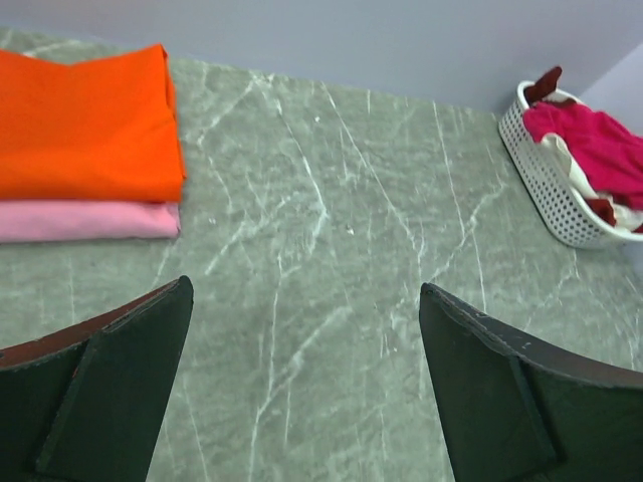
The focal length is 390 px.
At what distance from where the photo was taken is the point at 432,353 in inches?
5.20

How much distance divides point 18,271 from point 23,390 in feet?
1.165

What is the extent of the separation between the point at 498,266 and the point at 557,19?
0.445 meters

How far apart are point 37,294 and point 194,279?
0.135 m

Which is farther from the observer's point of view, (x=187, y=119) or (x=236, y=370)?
(x=187, y=119)

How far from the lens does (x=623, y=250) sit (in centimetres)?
75.6

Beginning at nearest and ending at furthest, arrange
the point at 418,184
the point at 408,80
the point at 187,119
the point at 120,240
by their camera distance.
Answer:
the point at 120,240 < the point at 187,119 < the point at 418,184 < the point at 408,80

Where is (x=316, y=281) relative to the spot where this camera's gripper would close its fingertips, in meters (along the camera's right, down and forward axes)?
(0.002, 0.027, 0.310)

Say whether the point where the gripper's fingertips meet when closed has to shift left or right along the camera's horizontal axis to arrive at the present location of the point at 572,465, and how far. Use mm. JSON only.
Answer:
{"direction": "right", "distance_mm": 47}

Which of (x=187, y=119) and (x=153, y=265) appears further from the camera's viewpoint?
(x=187, y=119)

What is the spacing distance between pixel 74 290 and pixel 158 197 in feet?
0.372

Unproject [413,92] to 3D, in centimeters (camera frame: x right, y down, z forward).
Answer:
(17.5, -28.3, 73.4)

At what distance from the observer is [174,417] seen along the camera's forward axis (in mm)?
338

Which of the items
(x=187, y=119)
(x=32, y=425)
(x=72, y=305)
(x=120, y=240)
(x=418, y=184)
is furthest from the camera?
(x=418, y=184)

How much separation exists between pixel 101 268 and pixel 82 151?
110 mm

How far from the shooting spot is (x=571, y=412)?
59 mm

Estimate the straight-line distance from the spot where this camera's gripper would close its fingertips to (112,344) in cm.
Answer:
7.1

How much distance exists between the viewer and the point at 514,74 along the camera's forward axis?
75.7cm

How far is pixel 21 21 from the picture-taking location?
18.52 inches

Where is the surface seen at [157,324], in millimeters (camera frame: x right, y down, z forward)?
(-49, 24, 118)

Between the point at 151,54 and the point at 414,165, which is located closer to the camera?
the point at 151,54

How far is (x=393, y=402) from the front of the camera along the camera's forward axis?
0.422 metres

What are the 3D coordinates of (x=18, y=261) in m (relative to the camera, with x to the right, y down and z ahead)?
(-0.272, 0.016, 0.350)

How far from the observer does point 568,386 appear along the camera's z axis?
0.060m

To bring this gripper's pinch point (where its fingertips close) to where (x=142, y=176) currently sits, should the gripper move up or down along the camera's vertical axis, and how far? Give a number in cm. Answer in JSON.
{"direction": "up", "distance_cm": 8.1}

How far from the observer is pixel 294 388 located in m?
0.389

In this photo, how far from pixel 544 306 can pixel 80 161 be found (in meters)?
0.626
